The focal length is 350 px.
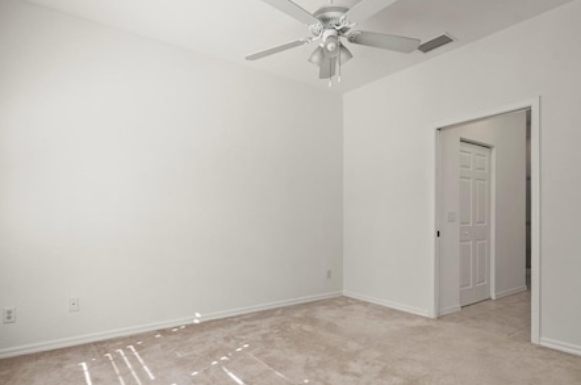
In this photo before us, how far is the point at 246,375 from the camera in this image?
230cm

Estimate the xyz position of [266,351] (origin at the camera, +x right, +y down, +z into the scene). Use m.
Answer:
(-0.21, 1.29, 2.71)

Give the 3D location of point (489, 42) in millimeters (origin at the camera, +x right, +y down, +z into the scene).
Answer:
(1813, -1364, 3476)

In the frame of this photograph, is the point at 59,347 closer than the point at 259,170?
Yes

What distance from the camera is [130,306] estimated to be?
299cm

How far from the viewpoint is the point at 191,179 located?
346cm

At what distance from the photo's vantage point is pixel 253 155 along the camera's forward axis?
398cm

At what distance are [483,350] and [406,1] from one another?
9.25ft

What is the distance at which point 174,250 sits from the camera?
330 centimetres

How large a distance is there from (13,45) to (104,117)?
78 cm

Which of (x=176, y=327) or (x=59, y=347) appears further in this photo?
(x=176, y=327)

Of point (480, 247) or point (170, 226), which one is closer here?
point (170, 226)

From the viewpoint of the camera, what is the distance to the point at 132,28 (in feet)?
10.3

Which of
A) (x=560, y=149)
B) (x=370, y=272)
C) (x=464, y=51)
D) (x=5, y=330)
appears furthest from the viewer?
(x=370, y=272)

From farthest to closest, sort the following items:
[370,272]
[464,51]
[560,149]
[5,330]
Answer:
1. [370,272]
2. [464,51]
3. [560,149]
4. [5,330]

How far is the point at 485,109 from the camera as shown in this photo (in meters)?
3.48

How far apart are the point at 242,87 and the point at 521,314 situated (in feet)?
12.9

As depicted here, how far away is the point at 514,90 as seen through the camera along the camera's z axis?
3.30m

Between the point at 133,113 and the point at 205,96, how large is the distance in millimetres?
791

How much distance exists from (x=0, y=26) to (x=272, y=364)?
128 inches

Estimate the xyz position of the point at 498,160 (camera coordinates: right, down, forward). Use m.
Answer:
(2.71, -0.39, 4.84)

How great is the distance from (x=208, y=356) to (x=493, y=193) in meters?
4.09

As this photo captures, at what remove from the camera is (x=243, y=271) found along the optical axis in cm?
379
